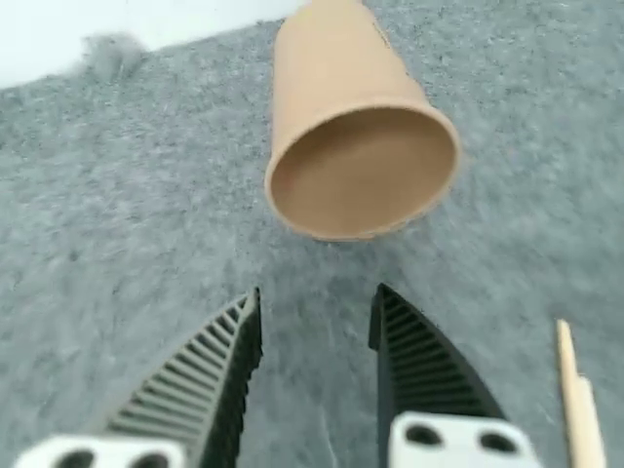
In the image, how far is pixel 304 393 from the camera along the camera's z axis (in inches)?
6.38

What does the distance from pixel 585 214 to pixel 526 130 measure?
0.04m

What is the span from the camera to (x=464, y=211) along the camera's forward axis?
7.18 inches

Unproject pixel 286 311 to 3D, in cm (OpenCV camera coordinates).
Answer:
(-1.0, 2.9, 17.4)

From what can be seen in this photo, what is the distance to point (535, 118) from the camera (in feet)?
0.64

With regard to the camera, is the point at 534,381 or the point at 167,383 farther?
the point at 534,381

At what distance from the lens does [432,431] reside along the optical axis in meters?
0.07

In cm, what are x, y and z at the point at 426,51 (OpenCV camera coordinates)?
(5.7, -9.2, 21.8)

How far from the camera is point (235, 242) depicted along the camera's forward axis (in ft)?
0.61

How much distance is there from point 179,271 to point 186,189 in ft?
0.12

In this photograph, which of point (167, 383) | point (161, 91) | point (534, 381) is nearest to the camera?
point (167, 383)

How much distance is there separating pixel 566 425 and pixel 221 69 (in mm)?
215

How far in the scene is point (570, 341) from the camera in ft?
0.53

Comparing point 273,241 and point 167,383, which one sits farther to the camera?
point 273,241

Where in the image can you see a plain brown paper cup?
(355, 147)

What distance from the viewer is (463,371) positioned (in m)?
0.10

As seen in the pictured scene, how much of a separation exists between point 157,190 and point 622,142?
20.5cm

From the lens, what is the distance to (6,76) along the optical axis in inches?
10.29
